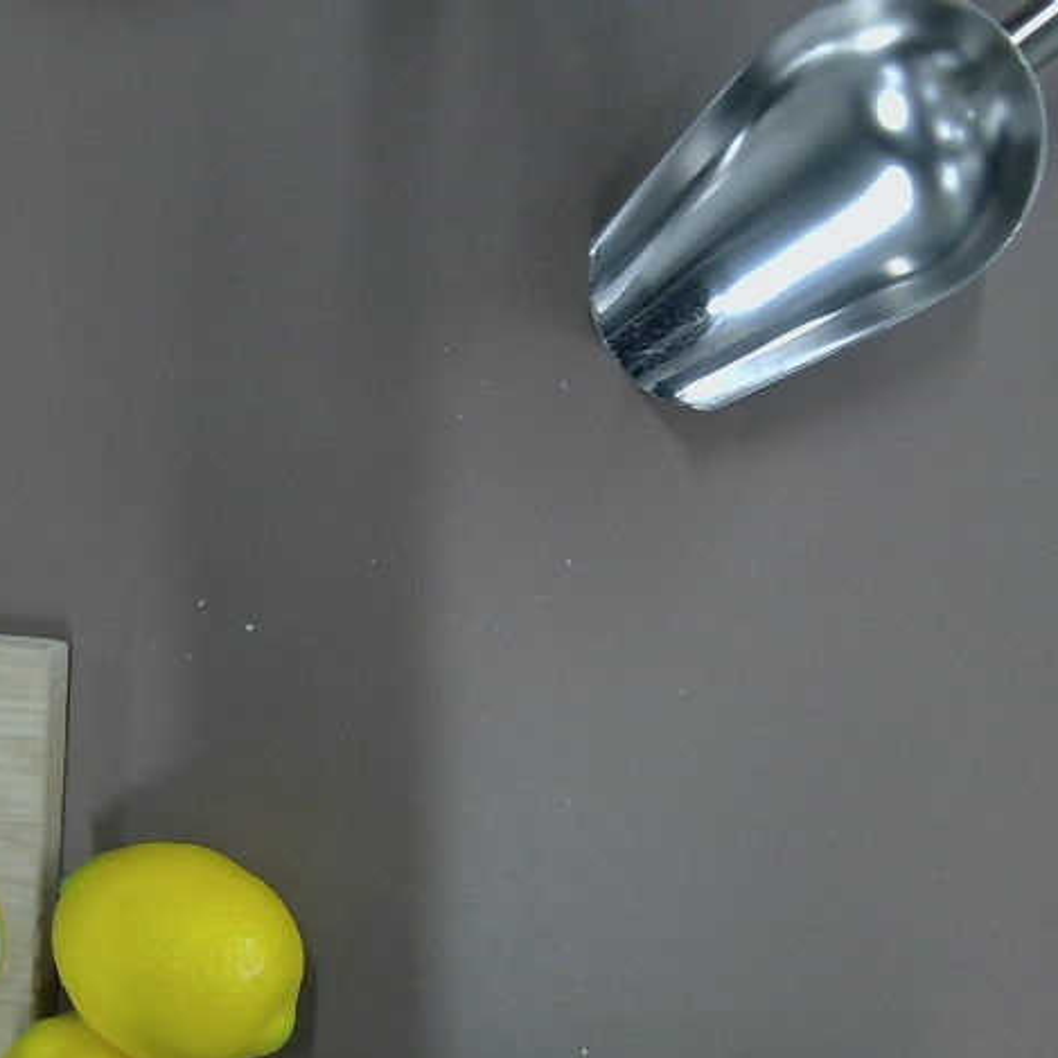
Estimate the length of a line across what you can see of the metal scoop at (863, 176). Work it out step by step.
Real size ≈ 10.2 cm
Edges: (750, 63), (967, 280)
Size in the image = √((967 - 750)² + (280 - 63)²) = 307 px
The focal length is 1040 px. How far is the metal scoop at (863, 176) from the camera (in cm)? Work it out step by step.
Depth = focal length × real size / size in the image = 1040 × 10.2 / 307 = 34.6 cm
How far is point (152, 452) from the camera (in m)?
0.384
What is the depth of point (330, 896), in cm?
39.2
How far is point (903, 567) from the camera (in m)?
0.380
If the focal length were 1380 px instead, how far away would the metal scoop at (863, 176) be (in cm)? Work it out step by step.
Depth = focal length × real size / size in the image = 1380 × 10.2 / 307 = 45.9 cm
